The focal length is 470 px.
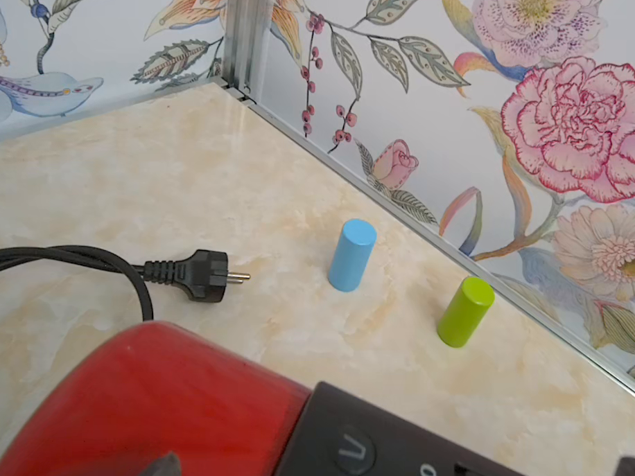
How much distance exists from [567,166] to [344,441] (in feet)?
1.35

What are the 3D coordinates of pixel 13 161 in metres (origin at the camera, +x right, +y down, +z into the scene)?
(-0.248, -0.061, 0.442)

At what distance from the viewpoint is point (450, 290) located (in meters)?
0.44

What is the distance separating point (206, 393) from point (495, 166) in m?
0.43

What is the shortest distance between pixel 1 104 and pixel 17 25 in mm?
71

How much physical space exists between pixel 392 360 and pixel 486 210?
222 millimetres

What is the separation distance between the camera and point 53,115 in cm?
52.0

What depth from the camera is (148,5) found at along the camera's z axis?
524 millimetres

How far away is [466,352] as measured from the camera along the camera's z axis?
0.40 metres

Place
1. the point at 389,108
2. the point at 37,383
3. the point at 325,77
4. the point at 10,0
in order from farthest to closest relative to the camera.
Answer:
the point at 325,77 > the point at 389,108 > the point at 10,0 > the point at 37,383

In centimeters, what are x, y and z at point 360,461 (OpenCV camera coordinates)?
(1.1, 5.0, 11.4)

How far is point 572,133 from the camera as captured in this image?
1.354 ft

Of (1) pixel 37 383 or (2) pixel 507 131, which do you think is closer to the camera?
(1) pixel 37 383

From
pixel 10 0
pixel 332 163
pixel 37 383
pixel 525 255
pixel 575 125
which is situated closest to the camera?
pixel 37 383

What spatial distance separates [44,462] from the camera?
11.2 centimetres

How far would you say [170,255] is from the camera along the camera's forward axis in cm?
40.7

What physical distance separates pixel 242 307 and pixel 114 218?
0.13m

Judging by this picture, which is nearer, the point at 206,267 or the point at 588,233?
the point at 206,267

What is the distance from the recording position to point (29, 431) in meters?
0.12

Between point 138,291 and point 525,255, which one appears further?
point 525,255

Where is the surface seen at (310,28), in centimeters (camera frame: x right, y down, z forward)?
(-0.5, -23.9, 56.9)

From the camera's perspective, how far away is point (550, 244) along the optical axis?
0.47 metres

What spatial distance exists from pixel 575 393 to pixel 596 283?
0.13m
